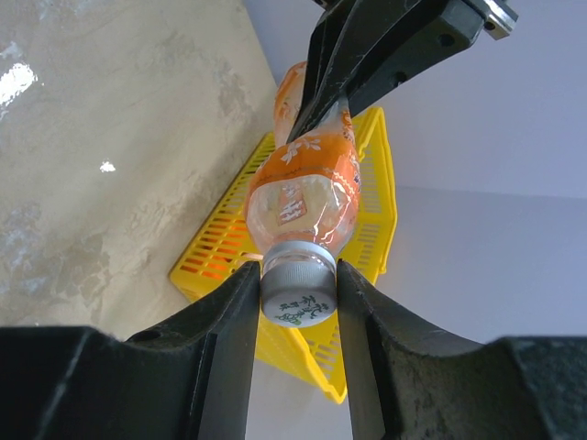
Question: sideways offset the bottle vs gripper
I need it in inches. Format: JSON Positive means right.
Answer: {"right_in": 0.1}

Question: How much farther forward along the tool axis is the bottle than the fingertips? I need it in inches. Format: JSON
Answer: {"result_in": 1.1}

